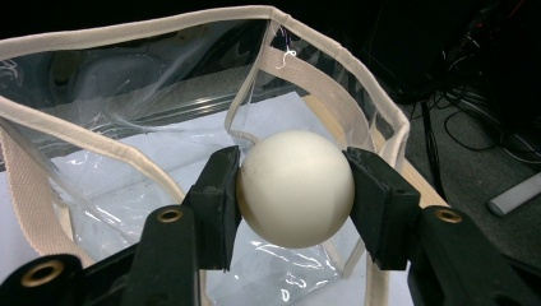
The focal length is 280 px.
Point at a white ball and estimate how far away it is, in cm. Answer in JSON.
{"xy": [295, 189], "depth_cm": 8.3}
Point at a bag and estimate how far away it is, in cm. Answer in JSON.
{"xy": [134, 96], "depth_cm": 24.1}
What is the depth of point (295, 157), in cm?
8.7
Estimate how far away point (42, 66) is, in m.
0.172
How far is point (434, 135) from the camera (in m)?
1.362
